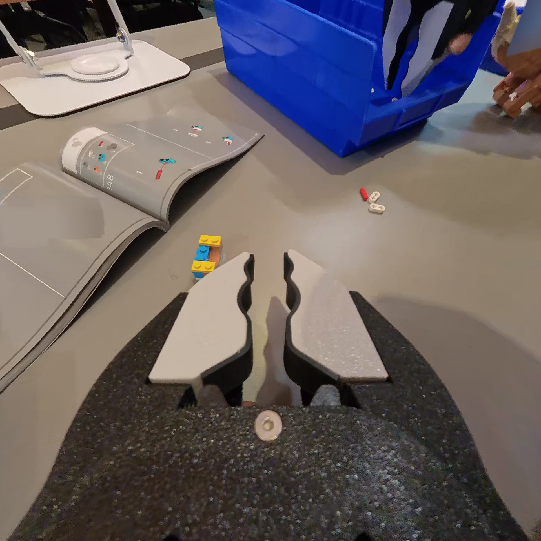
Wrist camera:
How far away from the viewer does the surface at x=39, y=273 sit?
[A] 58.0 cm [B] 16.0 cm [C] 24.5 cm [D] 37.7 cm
[B]
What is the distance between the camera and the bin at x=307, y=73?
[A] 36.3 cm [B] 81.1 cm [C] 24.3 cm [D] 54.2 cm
[C]
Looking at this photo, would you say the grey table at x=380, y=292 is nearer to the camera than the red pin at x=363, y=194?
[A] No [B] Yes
[B]
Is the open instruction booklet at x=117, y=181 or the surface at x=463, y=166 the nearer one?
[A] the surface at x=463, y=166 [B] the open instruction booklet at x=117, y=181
[B]
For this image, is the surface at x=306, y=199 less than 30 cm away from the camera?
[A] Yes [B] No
[A]
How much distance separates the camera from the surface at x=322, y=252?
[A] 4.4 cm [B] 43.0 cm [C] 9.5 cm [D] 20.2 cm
[D]
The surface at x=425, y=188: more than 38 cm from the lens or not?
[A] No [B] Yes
[A]
